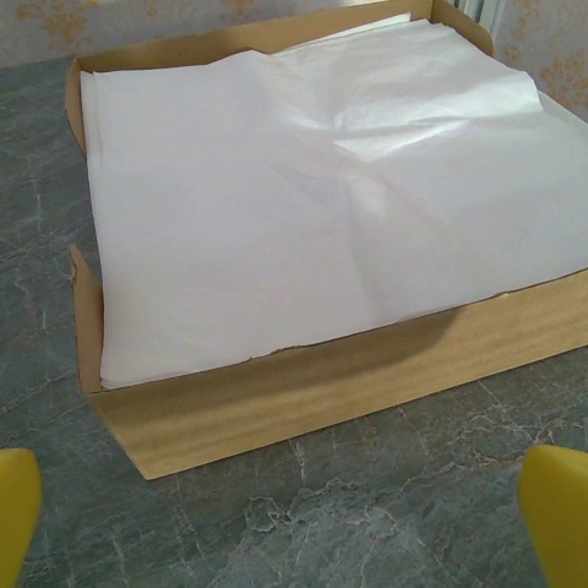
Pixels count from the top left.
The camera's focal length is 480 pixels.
- How much approach distance remains between the fingertips and the box at (284,410) (inches)?
= 1.9
- So if I just push forward from here, do I pass within 0.43 in of the box at (284,410)?
= No.
